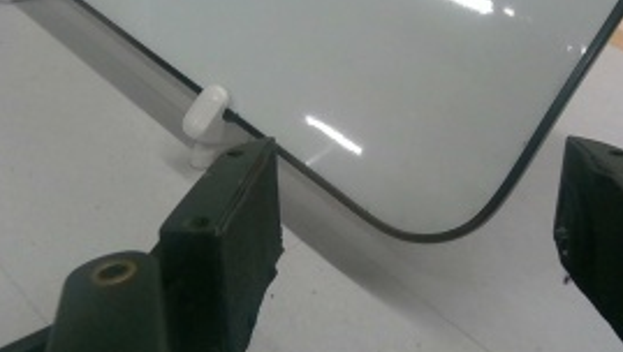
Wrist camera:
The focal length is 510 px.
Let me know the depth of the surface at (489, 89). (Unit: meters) 0.159
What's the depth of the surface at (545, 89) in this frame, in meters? 0.151
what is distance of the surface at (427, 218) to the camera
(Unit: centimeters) 16.6
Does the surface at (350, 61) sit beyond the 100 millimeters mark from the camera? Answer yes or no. Yes.
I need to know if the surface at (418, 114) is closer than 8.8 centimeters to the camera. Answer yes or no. No.
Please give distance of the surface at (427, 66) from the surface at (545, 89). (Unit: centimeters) 4.0
